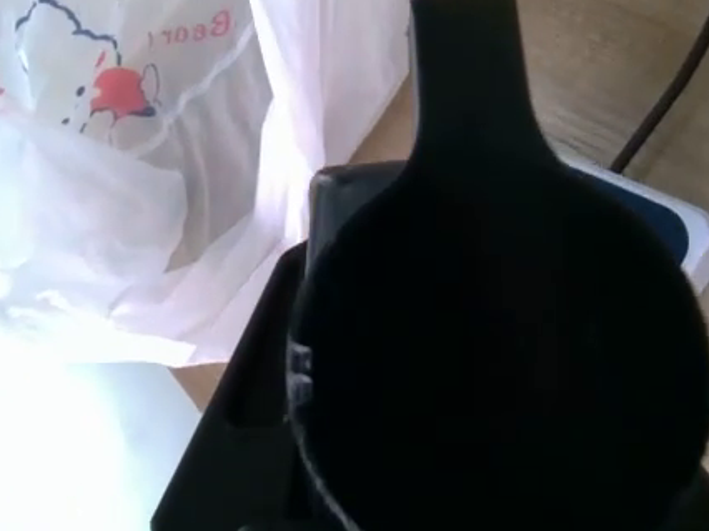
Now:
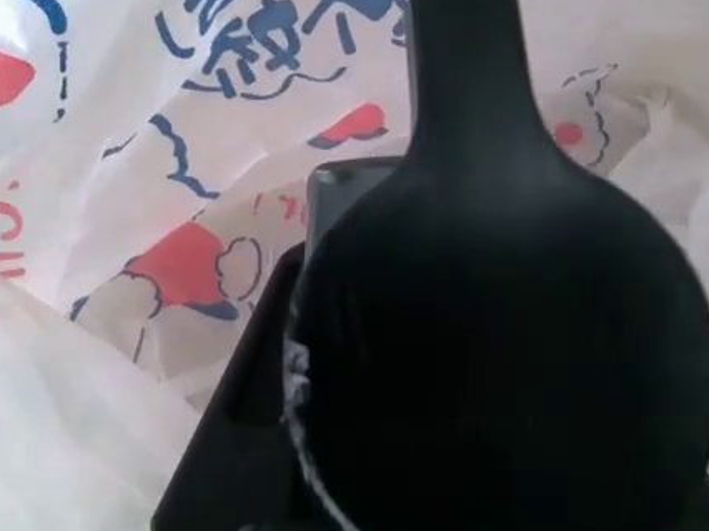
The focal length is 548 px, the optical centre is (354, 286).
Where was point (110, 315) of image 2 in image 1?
[91, 131]
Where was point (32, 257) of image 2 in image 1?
[6, 81]
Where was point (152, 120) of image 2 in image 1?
[41, 0]
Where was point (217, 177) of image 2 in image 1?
[101, 25]
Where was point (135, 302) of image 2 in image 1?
[101, 120]
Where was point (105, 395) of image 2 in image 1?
[67, 145]
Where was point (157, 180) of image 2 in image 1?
[65, 35]
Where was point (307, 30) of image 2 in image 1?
out of view
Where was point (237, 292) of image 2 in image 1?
[150, 96]
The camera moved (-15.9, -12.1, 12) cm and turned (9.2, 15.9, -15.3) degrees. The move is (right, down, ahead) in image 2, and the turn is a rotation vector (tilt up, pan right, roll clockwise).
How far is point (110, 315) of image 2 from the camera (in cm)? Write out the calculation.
In image 1: (91, 131)
Lens distortion: small
Without the rotation = (91, 131) rotated by (-9.2, -15.9, 15.3) degrees = (-60, 110)
Parallax in y = 110 - 315 = -205 px
Pixels from centre = 110 - 286 = -176 px
Depth = (focal length × move down - pixels from centre × move ahead) / parallax = (548 × (-12.1) - (-176) × 12) / (-205) = (-6630.8 - (-2112)) / (-205) = -4518.8 / (-205) = 22.0 cm
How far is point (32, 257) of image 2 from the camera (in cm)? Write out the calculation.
In image 1: (6, 81)
Lens distortion: small
Without the rotation = (6, 81) rotated by (-9.2, -15.9, 15.3) degrees = (-148, 22)
Parallax in y = 22 - 257 = -235 px
Pixels from centre = 22 - 286 = -264 px
Depth = (focal length × move down - pixels from centre × move ahead) / parallax = (548 × (-12.1) - (-264) × 12) / (-235) = (-6630.8 - (-3168)) / (-235) = -3462.8 / (-235) = 14.7 cm
